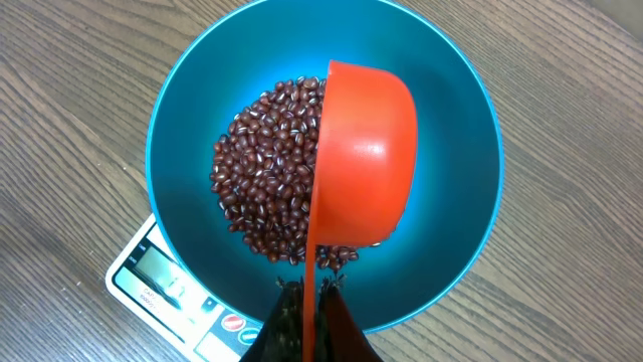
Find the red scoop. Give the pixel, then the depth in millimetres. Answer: x=367, y=160, 105 mm
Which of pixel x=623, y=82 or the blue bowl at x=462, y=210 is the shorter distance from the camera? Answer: blue bowl at x=462, y=210
